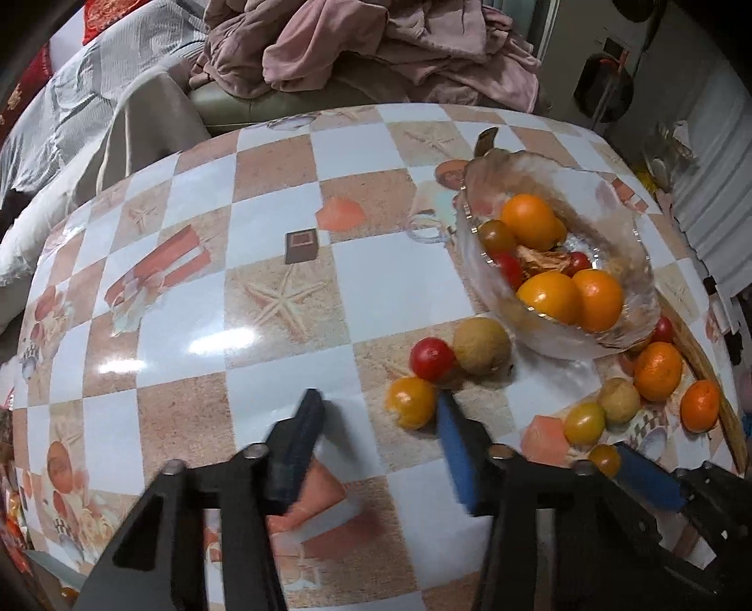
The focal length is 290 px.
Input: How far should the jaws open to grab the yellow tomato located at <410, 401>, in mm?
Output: about 21mm
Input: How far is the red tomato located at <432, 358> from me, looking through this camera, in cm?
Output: about 11.9cm
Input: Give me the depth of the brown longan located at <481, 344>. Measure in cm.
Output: about 11.6cm
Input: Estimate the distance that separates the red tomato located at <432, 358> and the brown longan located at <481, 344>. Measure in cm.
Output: about 2.2cm
